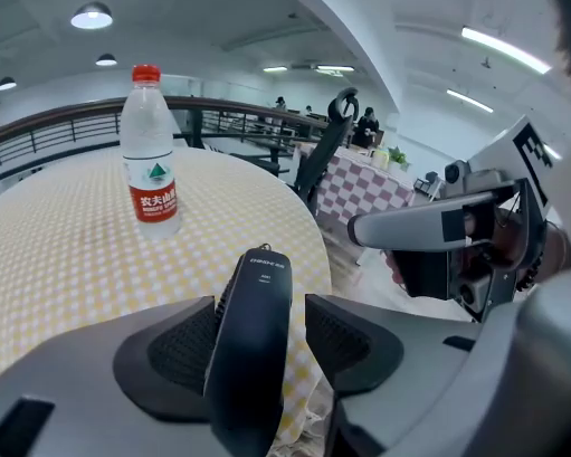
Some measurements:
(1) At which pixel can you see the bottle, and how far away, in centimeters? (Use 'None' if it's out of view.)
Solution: (150, 160), 13.9 cm
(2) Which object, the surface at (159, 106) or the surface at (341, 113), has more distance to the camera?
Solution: The surface at (341, 113)
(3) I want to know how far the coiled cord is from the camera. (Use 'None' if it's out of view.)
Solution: None
